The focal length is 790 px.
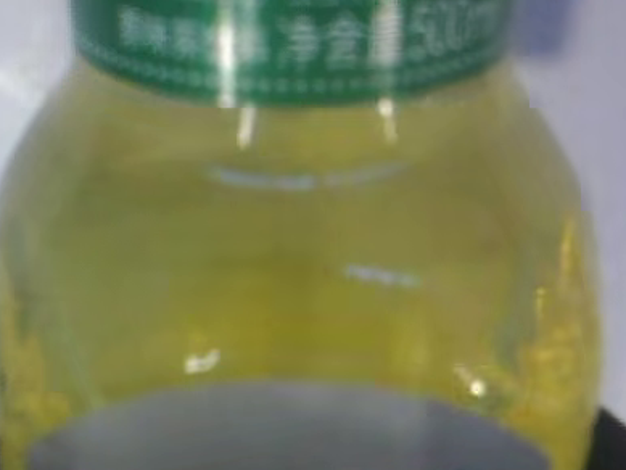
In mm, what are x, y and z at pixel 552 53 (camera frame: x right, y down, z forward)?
(40, -30, 133)

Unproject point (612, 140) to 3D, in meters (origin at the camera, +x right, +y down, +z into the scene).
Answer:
(0.052, -0.017, 0.142)

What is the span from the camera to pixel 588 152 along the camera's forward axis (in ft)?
0.471

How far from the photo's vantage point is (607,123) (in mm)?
140

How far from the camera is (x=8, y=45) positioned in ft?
0.423

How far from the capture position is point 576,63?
13.4cm

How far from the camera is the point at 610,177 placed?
14.6 cm

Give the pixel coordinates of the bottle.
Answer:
(288, 282)

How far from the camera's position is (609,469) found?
8.2 cm

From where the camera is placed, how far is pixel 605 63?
0.134 meters

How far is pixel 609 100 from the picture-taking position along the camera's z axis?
0.451 feet
